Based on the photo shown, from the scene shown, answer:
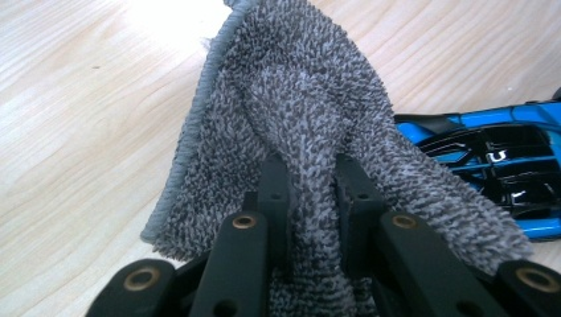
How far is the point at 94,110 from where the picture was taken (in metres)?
0.175

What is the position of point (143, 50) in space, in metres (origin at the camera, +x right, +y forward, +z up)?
(-0.091, 0.190, 0.072)

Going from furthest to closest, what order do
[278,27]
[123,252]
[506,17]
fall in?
[506,17] → [123,252] → [278,27]

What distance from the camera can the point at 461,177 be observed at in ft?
0.403

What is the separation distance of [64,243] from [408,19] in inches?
9.71

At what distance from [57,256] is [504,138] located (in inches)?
8.81

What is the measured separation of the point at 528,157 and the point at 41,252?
0.235 m

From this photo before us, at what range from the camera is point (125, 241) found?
0.482ft

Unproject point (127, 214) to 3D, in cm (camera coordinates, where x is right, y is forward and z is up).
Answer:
(-8.1, 15.2, -3.0)

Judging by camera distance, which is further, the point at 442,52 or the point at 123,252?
the point at 442,52

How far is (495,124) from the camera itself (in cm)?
13.5

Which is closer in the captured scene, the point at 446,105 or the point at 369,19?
the point at 446,105

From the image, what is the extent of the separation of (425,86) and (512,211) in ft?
0.285

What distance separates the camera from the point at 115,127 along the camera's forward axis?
0.559ft

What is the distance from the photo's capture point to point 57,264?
0.473 ft

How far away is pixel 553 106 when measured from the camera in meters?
0.139

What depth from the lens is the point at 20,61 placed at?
19.0cm
